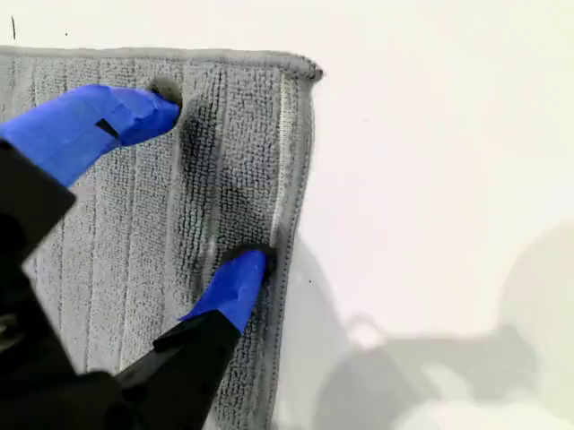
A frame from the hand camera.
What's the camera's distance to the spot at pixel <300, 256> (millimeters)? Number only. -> 130
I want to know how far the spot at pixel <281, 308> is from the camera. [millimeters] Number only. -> 138
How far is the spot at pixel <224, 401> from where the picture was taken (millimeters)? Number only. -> 157
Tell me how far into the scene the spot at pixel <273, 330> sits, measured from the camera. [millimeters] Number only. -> 141
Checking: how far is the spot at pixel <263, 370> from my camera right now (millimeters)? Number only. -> 147
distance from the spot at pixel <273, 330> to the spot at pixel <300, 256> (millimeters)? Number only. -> 30
